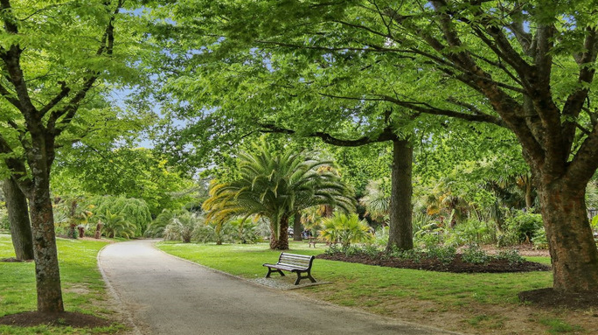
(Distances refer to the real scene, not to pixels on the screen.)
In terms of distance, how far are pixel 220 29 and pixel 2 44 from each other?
324 centimetres

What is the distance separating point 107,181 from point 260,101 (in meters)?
6.94

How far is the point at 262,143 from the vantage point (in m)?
18.6

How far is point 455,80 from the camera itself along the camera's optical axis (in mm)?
8913

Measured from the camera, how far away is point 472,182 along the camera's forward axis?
15029 mm

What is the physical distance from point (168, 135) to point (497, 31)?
10.4 meters

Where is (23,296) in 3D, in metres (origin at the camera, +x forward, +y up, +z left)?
(8.69, -2.57, 5.48)

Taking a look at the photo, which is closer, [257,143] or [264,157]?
[257,143]

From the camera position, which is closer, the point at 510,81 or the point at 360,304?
the point at 360,304

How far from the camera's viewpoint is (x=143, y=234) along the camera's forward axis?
5656 centimetres

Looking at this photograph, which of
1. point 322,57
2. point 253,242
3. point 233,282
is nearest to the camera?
point 322,57

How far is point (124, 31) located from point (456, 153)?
12.5 m

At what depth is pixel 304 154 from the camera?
23630 mm

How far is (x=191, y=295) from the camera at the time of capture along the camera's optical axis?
9.89 meters

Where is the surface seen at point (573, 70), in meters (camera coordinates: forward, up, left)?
(8.42, 1.81, -5.10)

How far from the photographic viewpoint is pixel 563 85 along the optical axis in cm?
834

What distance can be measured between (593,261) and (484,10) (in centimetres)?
460

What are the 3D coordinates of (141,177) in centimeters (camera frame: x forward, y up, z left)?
(1431, -31, 512)

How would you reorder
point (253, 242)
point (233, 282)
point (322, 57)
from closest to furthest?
point (322, 57) → point (233, 282) → point (253, 242)

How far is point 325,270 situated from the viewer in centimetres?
1364

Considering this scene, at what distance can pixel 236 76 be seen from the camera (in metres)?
8.47

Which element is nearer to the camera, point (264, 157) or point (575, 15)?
point (575, 15)

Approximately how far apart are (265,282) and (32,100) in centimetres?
693
